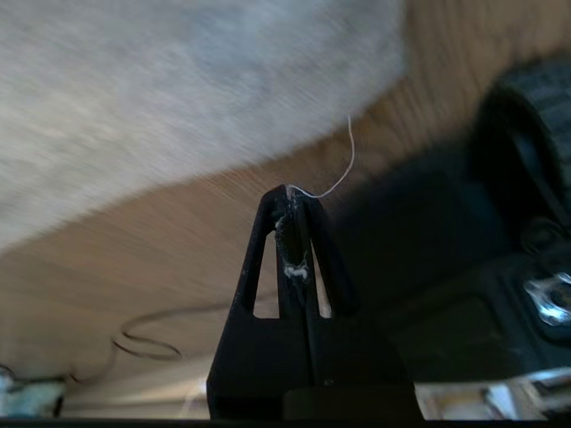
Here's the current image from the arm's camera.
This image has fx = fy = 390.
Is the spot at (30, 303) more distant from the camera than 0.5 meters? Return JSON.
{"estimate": true}
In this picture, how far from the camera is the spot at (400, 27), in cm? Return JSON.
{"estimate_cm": 31.0}
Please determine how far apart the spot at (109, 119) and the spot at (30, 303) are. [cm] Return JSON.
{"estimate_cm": 46.0}
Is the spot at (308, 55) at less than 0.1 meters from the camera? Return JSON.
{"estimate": false}
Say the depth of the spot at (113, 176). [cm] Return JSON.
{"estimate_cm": 36.4}
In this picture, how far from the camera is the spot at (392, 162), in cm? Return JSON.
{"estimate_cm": 48.7}
